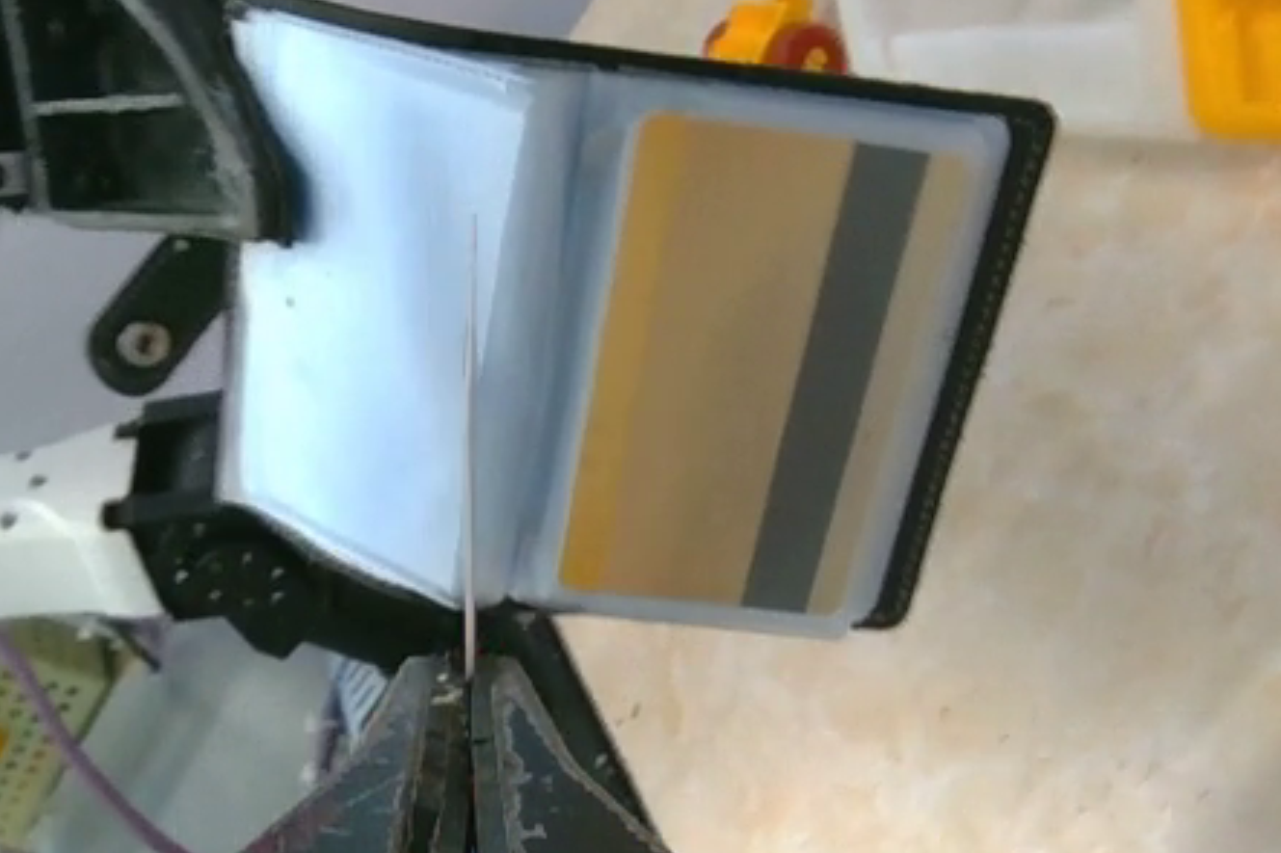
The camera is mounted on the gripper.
### Report the depth value at the yellow toy.
A) 148 mm B) 831 mm C) 468 mm D) 263 mm
C

### Quick check: width of the card holder at (718, 229)?
A) 132 mm B) 68 mm
A

### how far is the yellow toy at (767, 33) from the card holder at (718, 229) in real life
A) 308 mm B) 582 mm
A

### What's the distance to the card holder at (718, 229) from the camera position?
A) 199 mm B) 116 mm
A

